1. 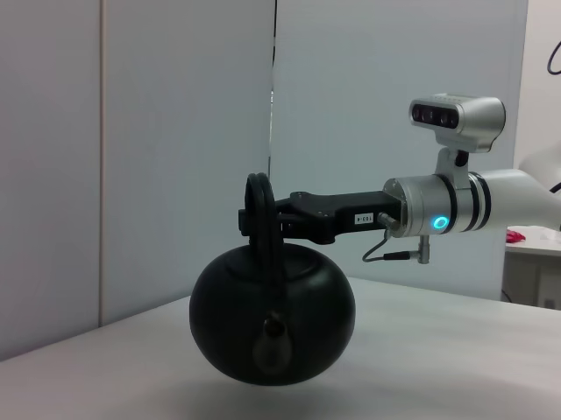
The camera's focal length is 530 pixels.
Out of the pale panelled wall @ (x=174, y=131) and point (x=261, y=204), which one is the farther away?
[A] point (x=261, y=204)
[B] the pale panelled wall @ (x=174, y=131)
[B] the pale panelled wall @ (x=174, y=131)
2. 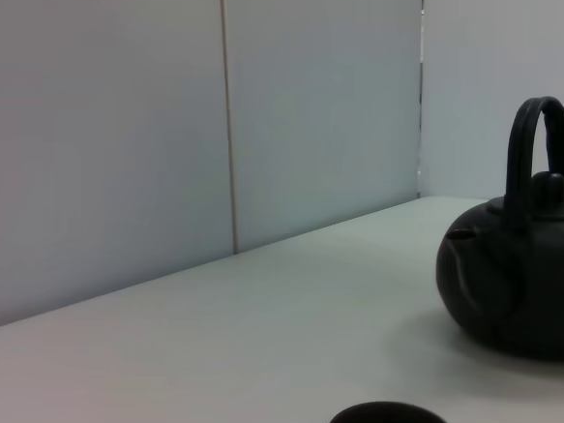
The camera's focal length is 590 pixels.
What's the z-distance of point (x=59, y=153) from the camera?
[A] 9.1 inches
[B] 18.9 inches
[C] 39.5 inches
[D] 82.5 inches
[B] 18.9 inches
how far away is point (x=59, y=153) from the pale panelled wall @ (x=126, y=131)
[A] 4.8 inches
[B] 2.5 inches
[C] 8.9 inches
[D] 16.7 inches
[B] 2.5 inches
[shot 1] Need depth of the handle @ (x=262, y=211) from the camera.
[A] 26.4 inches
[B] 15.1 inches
[B] 15.1 inches
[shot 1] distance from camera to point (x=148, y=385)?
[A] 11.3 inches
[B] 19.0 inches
[B] 19.0 inches
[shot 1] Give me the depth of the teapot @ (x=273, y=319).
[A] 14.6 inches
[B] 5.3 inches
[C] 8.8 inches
[A] 14.6 inches
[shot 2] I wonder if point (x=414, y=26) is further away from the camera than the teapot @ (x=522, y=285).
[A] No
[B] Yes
[B] Yes
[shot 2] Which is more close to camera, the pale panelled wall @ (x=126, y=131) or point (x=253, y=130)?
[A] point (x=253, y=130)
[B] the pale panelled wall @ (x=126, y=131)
[B] the pale panelled wall @ (x=126, y=131)
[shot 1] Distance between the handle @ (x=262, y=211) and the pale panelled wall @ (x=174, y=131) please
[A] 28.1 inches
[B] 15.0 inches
[B] 15.0 inches
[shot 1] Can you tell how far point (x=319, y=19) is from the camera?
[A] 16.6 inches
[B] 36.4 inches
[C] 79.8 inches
[B] 36.4 inches
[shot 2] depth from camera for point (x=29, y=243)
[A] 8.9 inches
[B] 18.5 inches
[B] 18.5 inches
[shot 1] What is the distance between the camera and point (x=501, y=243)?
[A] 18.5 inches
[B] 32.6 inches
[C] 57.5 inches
[B] 32.6 inches
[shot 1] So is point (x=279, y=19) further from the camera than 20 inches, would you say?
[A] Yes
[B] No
[A] Yes
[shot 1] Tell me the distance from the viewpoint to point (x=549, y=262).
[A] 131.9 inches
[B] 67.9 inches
[B] 67.9 inches
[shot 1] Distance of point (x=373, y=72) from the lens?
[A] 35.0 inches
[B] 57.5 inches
[A] 35.0 inches
